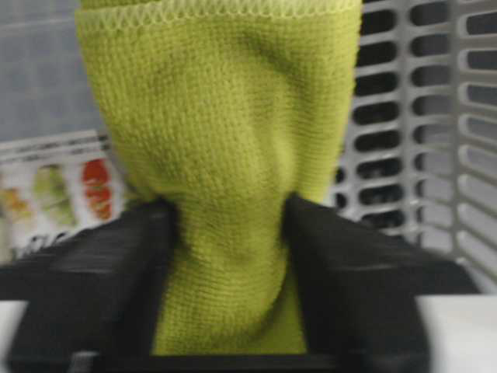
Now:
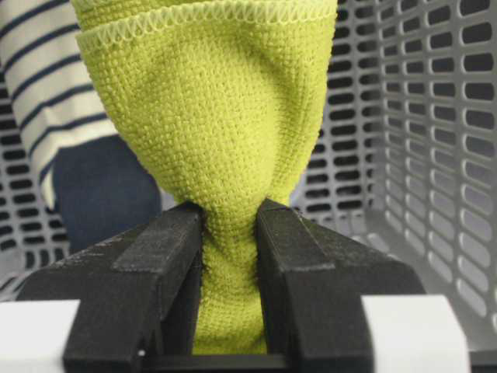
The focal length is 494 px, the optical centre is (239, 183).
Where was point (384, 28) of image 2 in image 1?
out of view
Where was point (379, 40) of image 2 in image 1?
out of view
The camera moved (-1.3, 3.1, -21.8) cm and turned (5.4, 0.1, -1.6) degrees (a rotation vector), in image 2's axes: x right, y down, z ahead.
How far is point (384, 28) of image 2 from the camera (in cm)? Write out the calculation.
Same point in image 1: out of view, so can't triangulate
Depth by eye ≈ 40.1 cm
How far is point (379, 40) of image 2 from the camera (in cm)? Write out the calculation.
Same point in image 1: out of view, so can't triangulate
Depth by eye ≈ 41.4 cm
